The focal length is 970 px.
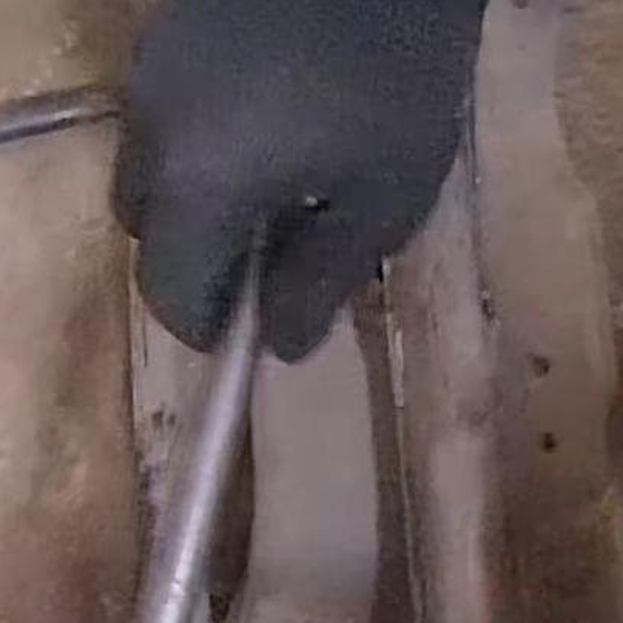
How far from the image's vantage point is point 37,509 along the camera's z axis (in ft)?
1.510

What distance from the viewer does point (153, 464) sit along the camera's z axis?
40.2cm

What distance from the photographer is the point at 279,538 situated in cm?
39.0

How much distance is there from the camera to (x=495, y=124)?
422 millimetres

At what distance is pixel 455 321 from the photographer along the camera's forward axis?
0.355 meters

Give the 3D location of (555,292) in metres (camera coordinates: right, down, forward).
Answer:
(0.101, -0.009, 0.403)

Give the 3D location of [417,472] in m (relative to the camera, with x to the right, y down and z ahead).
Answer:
(0.037, 0.056, 0.351)

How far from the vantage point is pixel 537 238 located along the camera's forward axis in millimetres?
407

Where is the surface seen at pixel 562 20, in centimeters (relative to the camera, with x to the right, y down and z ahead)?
(12.7, -14.8, 48.5)

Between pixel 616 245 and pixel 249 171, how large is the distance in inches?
10.98

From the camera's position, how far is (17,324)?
0.470 meters

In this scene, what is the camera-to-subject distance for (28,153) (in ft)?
1.557

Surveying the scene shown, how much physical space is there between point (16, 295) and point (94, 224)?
51mm

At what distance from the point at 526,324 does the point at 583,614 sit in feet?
0.383

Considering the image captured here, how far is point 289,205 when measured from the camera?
9.96 inches
